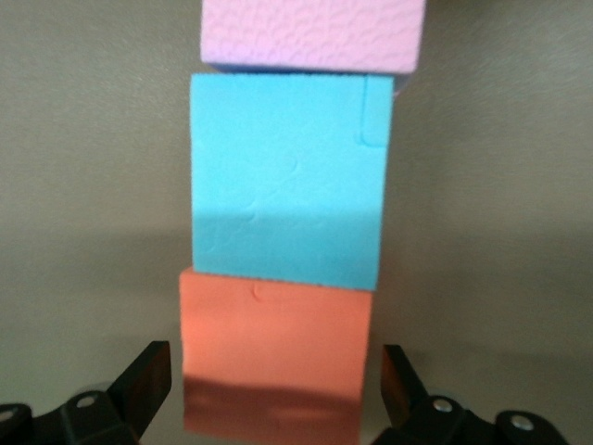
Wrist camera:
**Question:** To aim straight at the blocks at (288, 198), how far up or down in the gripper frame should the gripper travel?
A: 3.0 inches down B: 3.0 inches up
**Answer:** B

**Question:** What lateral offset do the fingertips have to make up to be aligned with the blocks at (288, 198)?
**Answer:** 0.3 inches right

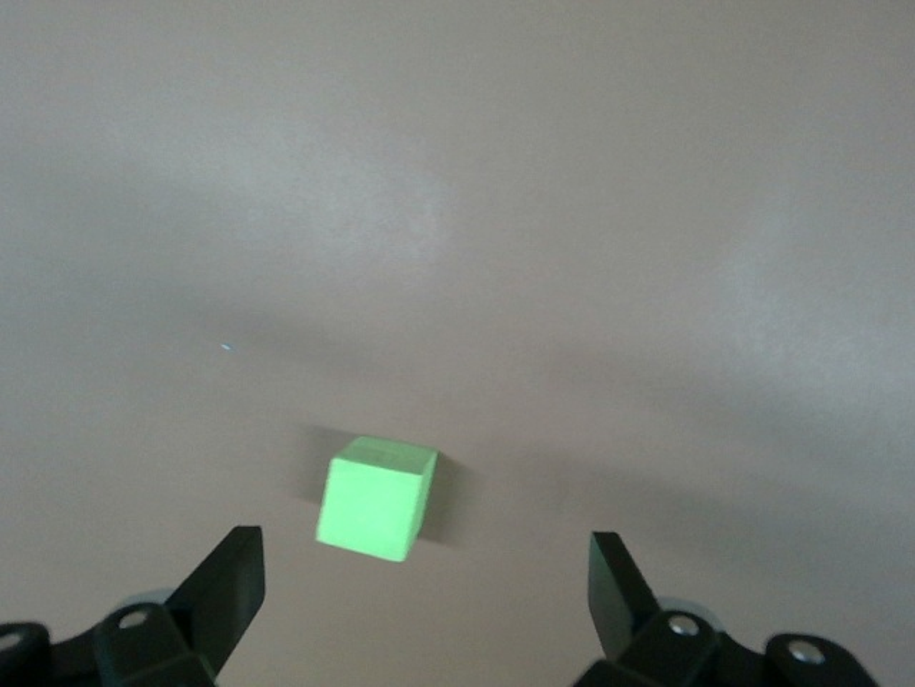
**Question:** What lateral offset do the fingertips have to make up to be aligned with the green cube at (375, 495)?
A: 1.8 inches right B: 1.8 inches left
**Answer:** B

